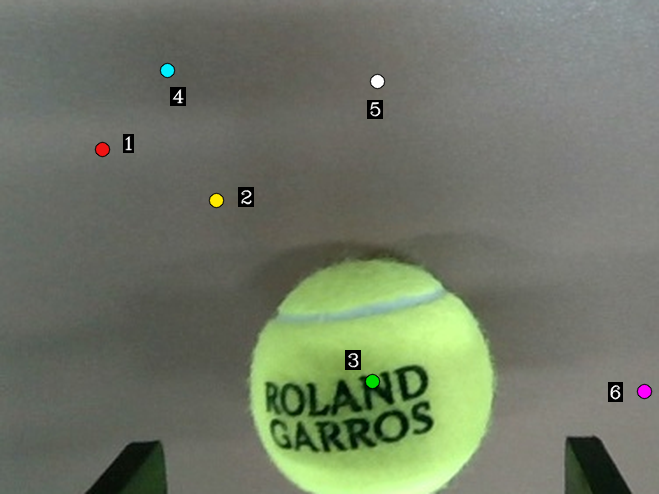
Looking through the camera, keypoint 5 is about 19.9 cm away.
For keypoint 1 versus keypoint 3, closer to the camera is keypoint 3.
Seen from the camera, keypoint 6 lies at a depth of 22.5 cm.
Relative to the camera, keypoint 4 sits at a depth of 20.4 cm.
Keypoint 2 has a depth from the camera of 21.6 cm.
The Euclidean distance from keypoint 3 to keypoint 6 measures 11.4 cm.
